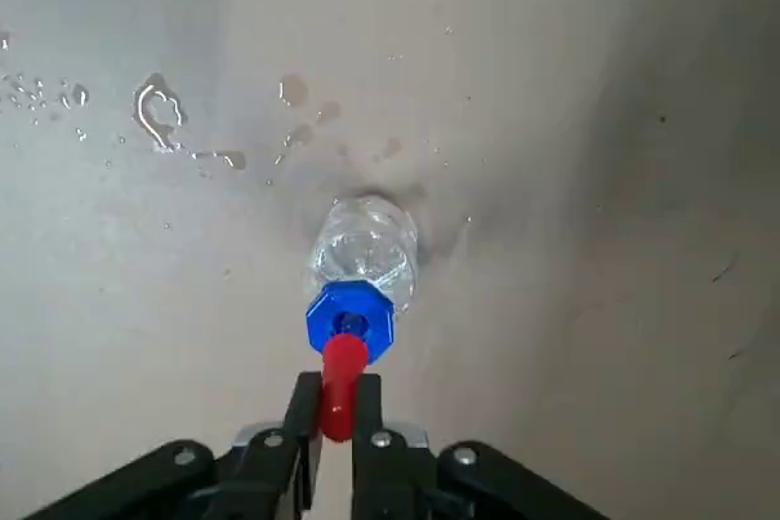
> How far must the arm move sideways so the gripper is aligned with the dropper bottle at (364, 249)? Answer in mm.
6 mm right
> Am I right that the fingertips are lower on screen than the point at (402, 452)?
no
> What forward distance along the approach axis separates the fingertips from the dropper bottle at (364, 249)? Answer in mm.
~87 mm
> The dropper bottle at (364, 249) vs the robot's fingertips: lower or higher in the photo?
higher
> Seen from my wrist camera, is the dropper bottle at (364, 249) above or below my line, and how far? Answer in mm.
32 mm up
